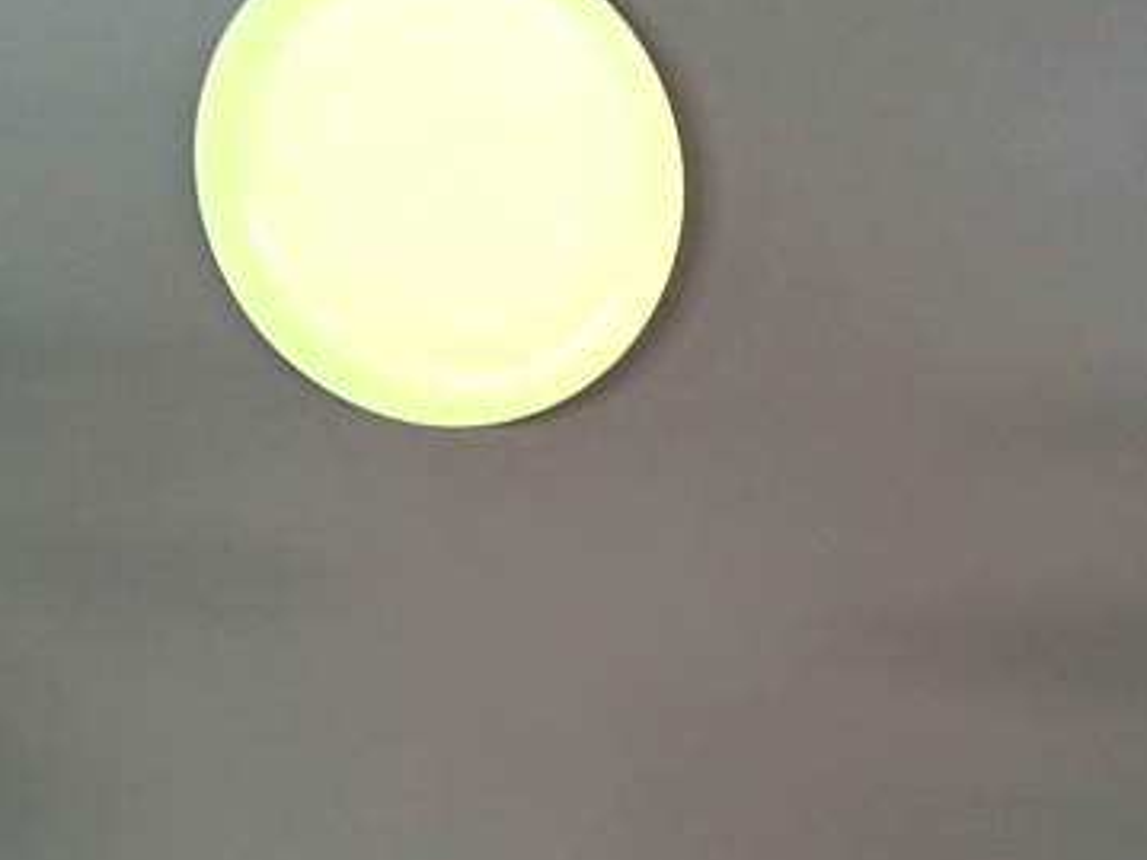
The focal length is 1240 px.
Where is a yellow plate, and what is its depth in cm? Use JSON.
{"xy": [436, 123], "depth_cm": 47.1}
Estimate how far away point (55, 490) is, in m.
0.529
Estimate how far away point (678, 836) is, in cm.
58.1
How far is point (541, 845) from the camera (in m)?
0.585
